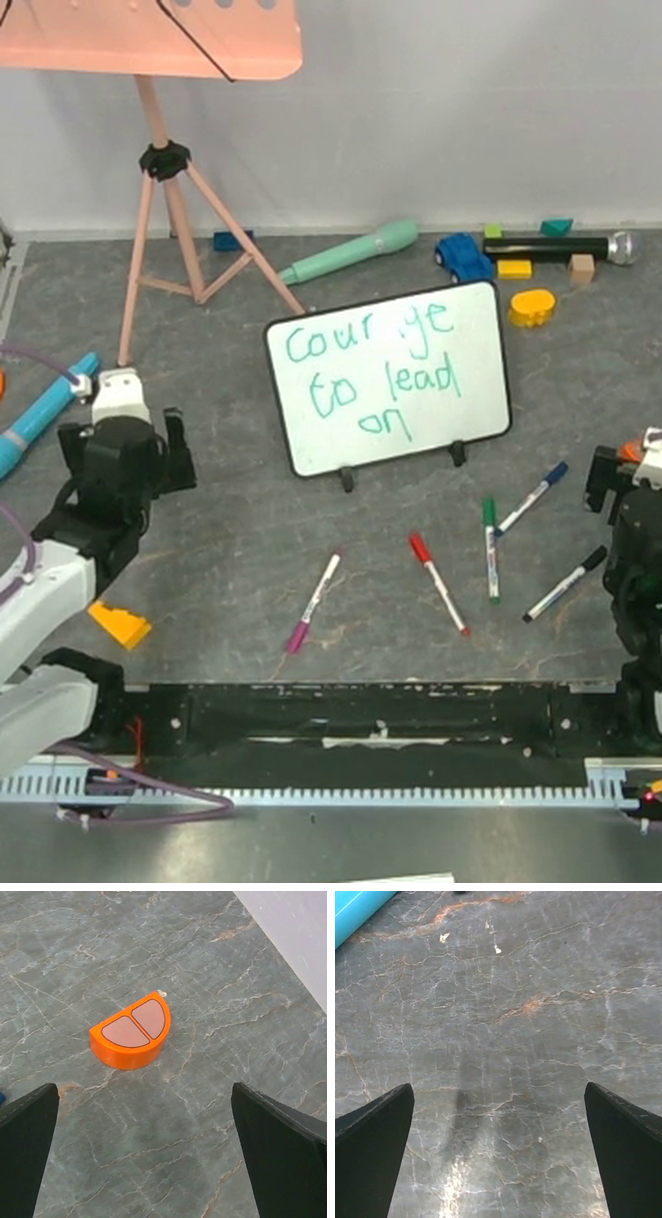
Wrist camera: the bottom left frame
Input: Please check if the orange half-round block @ (x=129, y=1039)'s width goes beyond 10 cm.
Output: no
